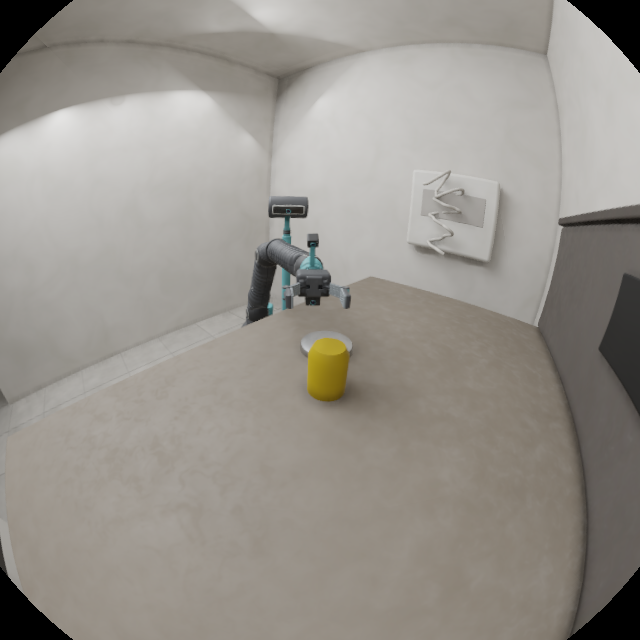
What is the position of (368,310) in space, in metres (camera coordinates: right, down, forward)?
(0.205, -0.040, 1.015)

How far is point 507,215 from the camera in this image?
4.364 feet

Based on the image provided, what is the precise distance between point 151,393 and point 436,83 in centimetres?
266.3

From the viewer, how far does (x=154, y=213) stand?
1683 millimetres

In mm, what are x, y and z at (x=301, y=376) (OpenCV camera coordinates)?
(-47, 142, 600)

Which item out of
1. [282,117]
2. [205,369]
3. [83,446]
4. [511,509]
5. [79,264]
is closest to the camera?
[511,509]

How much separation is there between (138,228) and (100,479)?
211.3cm

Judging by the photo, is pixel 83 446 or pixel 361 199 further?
pixel 361 199

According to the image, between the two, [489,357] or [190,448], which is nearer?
[190,448]

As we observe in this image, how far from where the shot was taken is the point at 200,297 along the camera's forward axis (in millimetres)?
2386

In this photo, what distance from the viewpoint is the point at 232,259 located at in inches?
101.37

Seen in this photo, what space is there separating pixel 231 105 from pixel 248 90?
33.4 centimetres

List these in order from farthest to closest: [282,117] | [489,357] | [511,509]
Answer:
1. [282,117]
2. [489,357]
3. [511,509]

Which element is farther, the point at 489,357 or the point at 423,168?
the point at 423,168

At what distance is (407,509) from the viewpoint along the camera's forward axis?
287 millimetres

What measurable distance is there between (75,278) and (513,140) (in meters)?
3.602

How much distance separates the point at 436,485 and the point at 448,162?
6.805 feet

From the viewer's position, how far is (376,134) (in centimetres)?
169.9

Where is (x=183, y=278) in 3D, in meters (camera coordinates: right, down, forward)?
(-1.367, -0.416, 2.154)

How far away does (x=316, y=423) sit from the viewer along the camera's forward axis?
46.3 cm

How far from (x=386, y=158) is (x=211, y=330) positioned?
2.329 m

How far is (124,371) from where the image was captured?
1.550m

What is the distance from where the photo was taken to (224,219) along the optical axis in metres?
2.312
